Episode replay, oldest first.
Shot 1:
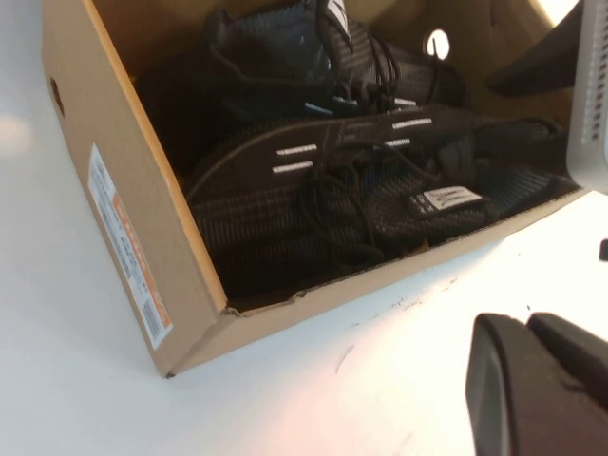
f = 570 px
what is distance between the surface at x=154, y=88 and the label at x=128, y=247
4.6 in
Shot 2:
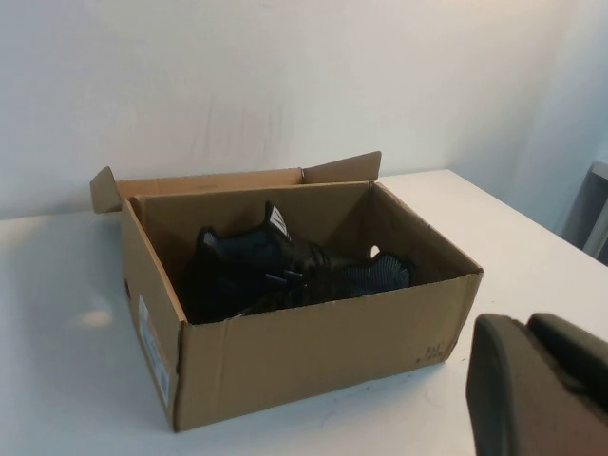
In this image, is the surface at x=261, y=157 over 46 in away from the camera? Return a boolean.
false
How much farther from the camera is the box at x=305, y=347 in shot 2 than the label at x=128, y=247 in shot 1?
8.6 in
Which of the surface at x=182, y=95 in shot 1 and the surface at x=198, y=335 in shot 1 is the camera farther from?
the surface at x=182, y=95 in shot 1
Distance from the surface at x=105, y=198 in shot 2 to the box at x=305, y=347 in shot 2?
13.7 in
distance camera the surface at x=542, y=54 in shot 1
10.8 in
